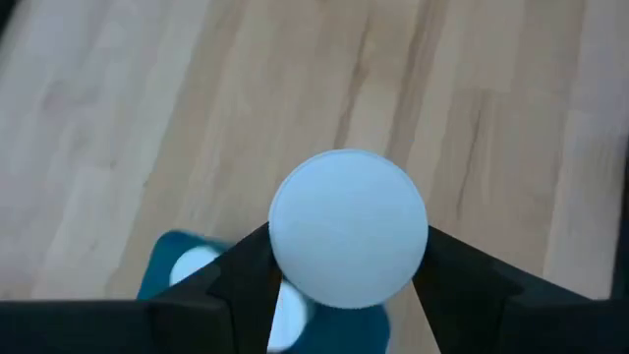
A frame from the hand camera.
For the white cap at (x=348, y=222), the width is 4.4 centimetres.
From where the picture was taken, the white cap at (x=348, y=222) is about 9.2 centimetres away.
